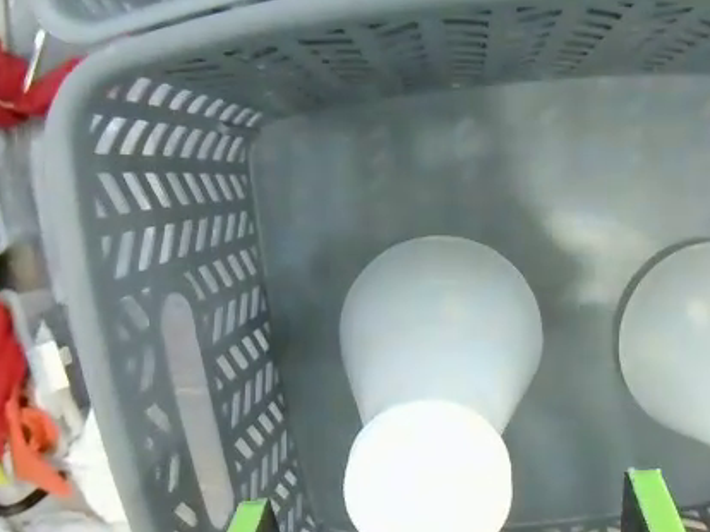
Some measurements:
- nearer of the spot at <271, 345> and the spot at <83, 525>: The spot at <271, 345>.
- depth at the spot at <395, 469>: 12.8 cm.
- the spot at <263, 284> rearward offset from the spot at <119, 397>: 10.8 cm.
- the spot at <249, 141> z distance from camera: 26.1 cm.
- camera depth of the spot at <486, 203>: 25.3 cm.
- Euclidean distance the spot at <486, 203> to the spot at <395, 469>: 15.0 cm.
